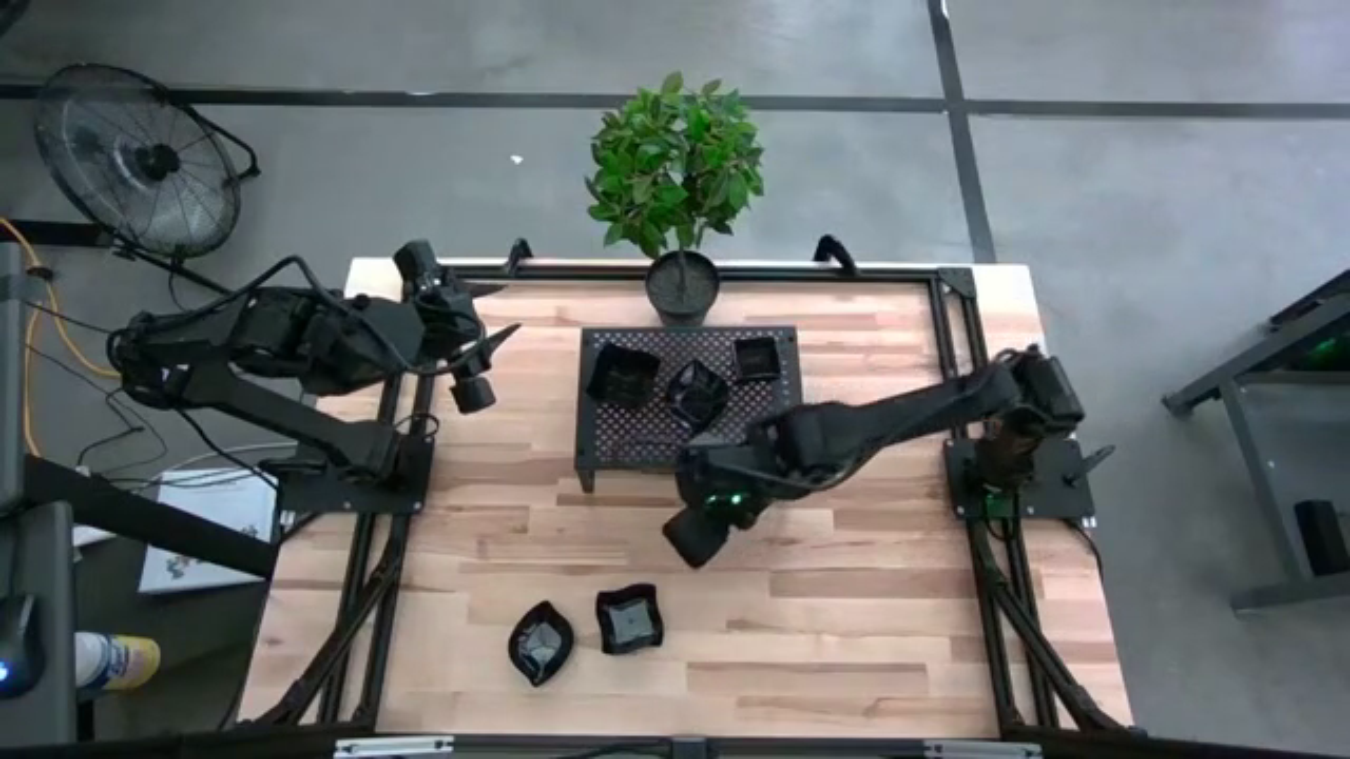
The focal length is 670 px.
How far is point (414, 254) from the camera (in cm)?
65.8
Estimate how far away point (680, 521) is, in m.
0.744
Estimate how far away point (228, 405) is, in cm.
77.2
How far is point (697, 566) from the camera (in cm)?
73.9
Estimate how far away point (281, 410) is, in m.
0.821
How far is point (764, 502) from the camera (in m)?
0.734
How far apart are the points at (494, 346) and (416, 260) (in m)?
0.116
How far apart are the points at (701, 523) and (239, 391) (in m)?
0.560
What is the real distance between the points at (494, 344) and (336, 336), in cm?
18.2
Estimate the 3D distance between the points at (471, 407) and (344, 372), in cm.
13.5
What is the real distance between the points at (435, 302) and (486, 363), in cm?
9.8
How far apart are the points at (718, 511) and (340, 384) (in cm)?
41.9
